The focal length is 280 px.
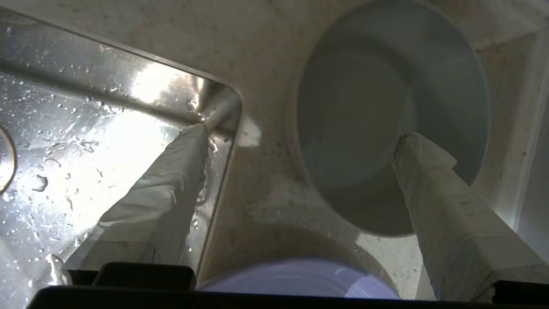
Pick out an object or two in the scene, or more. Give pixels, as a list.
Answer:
- lavender plate [300,279]
- pale blue-white bowl [369,107]

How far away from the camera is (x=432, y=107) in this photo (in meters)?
0.191

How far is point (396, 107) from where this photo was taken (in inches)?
7.99
